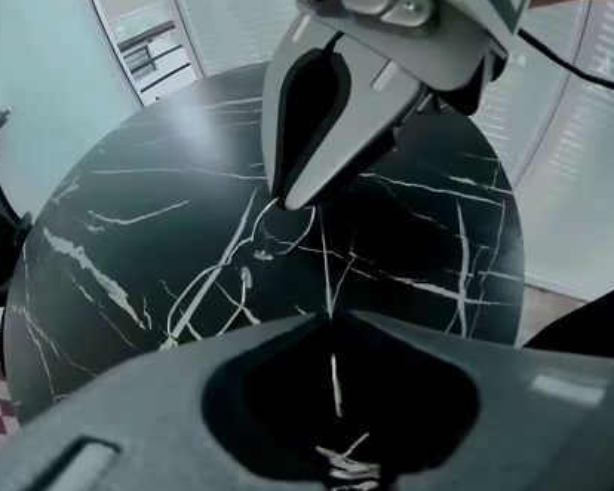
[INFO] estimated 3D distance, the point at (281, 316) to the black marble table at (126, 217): 22.9 cm
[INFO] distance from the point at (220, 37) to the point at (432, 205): 82.0 cm
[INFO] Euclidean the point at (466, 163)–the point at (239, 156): 24.2 cm
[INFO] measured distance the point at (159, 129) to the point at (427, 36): 45.3 cm
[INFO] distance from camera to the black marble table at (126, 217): 23.4 cm
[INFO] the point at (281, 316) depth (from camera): 14.7 cm
